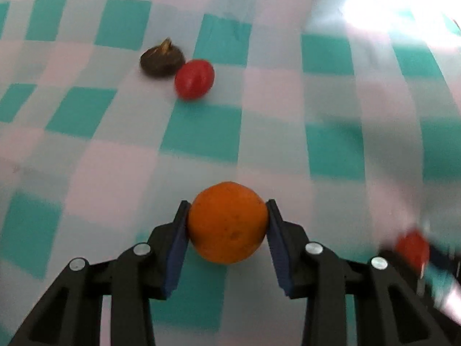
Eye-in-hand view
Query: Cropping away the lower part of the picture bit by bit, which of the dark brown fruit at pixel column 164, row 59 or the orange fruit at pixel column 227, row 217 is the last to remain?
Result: the dark brown fruit
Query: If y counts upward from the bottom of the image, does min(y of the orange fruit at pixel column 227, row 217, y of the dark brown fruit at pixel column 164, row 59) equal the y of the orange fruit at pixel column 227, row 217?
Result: yes
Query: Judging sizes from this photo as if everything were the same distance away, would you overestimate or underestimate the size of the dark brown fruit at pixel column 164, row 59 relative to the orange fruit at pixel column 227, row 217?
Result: underestimate
